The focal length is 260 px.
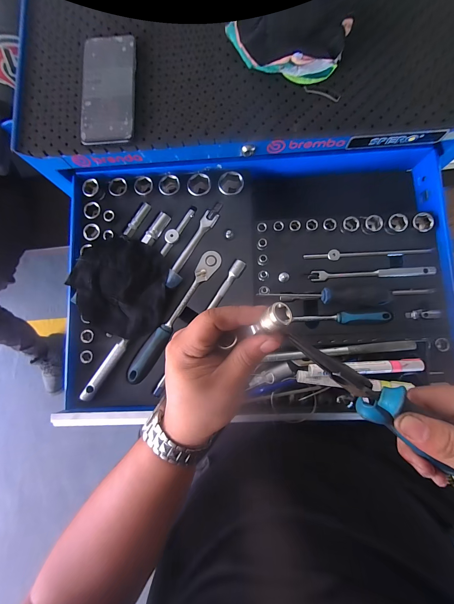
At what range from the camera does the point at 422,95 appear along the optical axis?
1.137 feet

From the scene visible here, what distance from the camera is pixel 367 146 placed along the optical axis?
0.375m

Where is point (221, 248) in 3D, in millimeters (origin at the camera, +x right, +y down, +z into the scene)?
(-9, -86, 422)

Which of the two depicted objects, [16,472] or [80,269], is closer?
[80,269]

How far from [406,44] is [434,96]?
0.082 m

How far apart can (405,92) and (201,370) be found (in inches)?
17.59

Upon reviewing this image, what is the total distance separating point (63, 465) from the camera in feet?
4.226

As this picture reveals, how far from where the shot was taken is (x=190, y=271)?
1.362ft

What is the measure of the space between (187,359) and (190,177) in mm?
333

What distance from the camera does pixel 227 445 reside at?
385mm

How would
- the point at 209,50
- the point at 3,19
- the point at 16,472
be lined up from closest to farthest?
the point at 209,50 → the point at 3,19 → the point at 16,472

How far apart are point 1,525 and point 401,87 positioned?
2059mm

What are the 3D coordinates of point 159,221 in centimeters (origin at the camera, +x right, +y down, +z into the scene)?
(-11.2, -13.3, 43.0)

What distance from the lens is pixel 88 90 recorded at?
14.30 inches

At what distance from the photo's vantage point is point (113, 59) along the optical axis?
36.8 cm

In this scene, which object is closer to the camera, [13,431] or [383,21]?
[383,21]

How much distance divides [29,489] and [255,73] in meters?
1.783

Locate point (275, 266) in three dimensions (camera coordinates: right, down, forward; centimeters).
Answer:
(7.7, -5.6, 41.4)

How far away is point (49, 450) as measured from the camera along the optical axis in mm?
1276

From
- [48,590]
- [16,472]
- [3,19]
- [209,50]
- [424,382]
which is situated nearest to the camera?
[48,590]

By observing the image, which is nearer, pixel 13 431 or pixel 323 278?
pixel 323 278

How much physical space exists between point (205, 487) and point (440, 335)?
0.397 meters

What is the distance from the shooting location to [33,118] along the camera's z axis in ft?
1.220
